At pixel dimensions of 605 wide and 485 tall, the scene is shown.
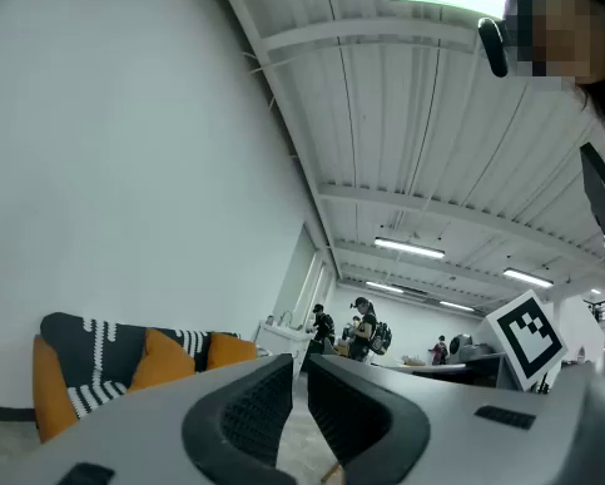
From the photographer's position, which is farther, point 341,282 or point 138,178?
point 341,282

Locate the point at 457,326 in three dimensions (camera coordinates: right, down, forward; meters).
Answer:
(4.578, 2.358, 4.312)

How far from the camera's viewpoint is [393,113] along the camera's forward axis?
1504 mm

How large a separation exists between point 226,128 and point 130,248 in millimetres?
1045

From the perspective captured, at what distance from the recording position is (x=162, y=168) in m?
0.896

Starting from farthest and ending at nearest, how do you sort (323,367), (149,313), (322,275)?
1. (322,275)
2. (149,313)
3. (323,367)

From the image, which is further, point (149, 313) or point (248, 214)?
point (248, 214)

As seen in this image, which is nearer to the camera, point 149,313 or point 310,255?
point 149,313

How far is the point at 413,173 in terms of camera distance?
202.0 centimetres

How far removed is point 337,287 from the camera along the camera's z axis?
524.9cm

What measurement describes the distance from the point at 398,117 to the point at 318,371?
209.2 cm

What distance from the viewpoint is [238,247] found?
161.8cm

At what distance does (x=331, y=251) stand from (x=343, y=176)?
2.455 metres

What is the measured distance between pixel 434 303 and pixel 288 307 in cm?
434.3

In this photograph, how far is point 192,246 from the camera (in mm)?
1172

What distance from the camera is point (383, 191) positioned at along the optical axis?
244.8 cm

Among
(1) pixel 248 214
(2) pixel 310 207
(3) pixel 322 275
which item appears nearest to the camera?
(1) pixel 248 214

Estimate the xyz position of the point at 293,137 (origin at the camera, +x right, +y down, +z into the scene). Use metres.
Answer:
(-0.092, -1.135, 1.929)

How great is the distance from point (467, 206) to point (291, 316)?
2920mm

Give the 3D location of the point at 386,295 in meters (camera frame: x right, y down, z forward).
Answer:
(2.529, 1.550, 5.279)

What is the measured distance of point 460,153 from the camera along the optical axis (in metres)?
1.532

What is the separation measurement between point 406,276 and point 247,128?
4.878 metres

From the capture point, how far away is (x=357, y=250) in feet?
13.486
